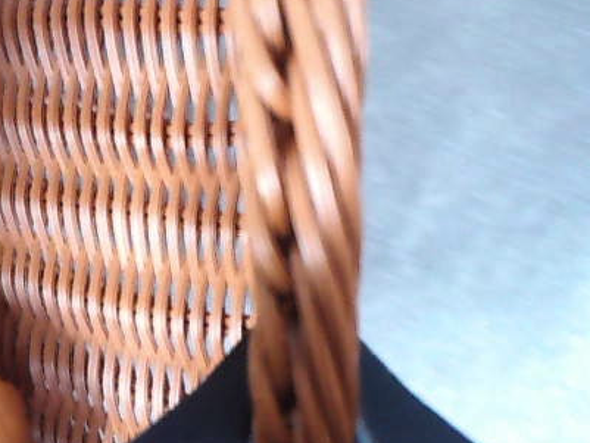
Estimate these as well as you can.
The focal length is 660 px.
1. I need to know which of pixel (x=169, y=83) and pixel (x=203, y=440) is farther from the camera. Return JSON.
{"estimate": "pixel (x=169, y=83)"}
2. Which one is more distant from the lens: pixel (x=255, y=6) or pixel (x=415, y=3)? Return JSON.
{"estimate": "pixel (x=415, y=3)"}
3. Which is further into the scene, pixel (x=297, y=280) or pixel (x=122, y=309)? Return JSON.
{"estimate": "pixel (x=122, y=309)"}
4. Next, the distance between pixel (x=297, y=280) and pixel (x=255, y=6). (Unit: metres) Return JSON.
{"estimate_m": 0.033}
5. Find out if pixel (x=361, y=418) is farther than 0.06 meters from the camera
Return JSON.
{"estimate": true}
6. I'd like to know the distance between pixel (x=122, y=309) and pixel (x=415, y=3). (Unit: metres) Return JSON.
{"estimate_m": 0.155}
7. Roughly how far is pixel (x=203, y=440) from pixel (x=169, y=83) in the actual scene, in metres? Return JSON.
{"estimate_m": 0.114}
